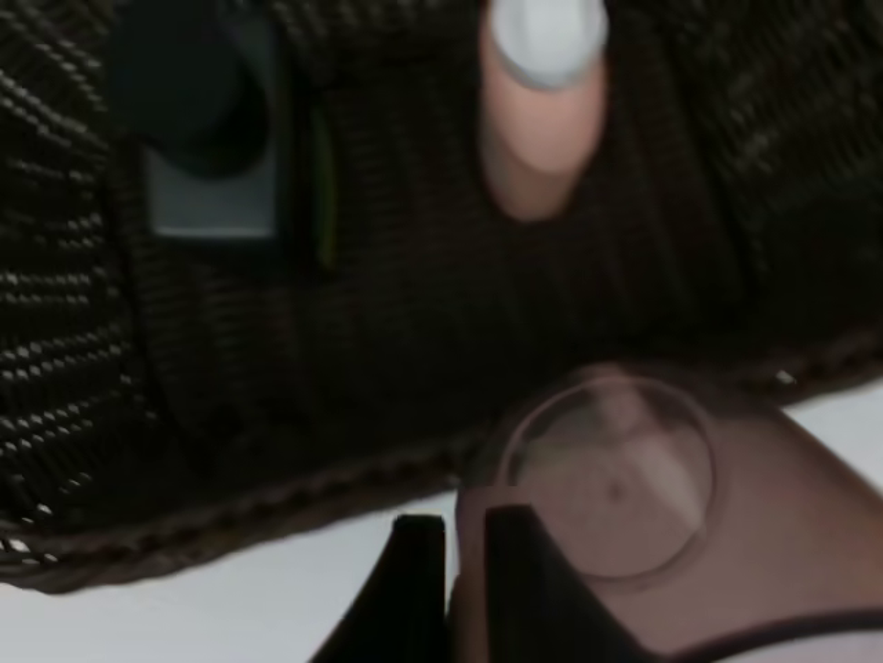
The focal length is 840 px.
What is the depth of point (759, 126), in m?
0.30
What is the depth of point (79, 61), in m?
0.31
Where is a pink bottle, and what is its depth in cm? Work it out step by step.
Location: (544, 93)
Endpoints: (483, 110), (604, 110)
Size in the image = 604 - 483 = 121 px
Actual size: about 3.3 cm
Distance from the camera = focal length * actual size / size in the image = 840 * 3.3 / 121 = 22.9 cm
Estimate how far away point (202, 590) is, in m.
0.33
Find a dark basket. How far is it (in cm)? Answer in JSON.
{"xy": [197, 413], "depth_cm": 32.6}
